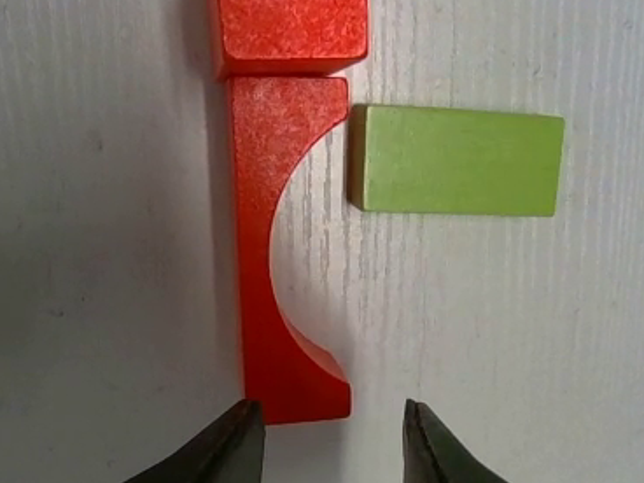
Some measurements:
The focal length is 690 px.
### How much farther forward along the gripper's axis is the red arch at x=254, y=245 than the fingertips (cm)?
2.5 cm

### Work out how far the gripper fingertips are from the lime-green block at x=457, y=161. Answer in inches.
2.6 in

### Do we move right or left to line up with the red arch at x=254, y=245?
Left

